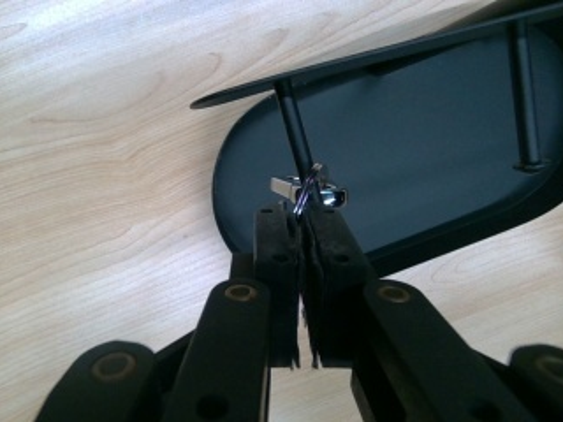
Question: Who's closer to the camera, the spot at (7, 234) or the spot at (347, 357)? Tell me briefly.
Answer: The spot at (347, 357), it seems.

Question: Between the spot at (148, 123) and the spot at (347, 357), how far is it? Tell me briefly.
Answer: The distance is about 236 mm.

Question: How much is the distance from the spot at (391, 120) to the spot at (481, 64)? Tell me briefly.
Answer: It comes to 79 mm.

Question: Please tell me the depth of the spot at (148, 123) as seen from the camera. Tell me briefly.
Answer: About 268 mm.

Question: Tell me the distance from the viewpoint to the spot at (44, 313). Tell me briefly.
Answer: The spot at (44, 313) sits about 283 mm away.

